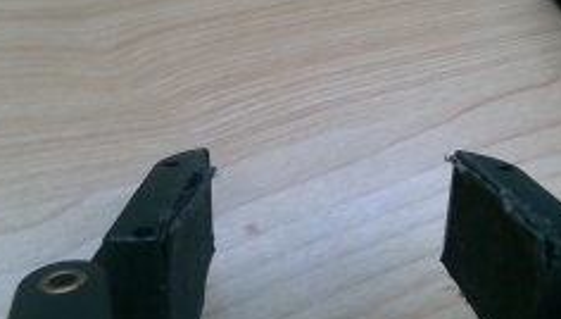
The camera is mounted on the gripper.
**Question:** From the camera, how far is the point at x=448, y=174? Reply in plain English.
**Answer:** In camera coordinates, the point at x=448, y=174 has a depth of 145 millimetres.

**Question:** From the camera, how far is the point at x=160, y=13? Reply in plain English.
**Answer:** In camera coordinates, the point at x=160, y=13 has a depth of 164 millimetres.

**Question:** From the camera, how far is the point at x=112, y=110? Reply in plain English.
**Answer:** In camera coordinates, the point at x=112, y=110 has a depth of 140 millimetres.

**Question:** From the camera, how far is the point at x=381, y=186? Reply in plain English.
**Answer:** In camera coordinates, the point at x=381, y=186 has a depth of 139 millimetres.

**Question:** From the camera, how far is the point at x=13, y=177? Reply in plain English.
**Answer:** In camera coordinates, the point at x=13, y=177 has a depth of 125 millimetres.

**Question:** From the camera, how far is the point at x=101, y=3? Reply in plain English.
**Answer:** In camera coordinates, the point at x=101, y=3 has a depth of 162 millimetres.

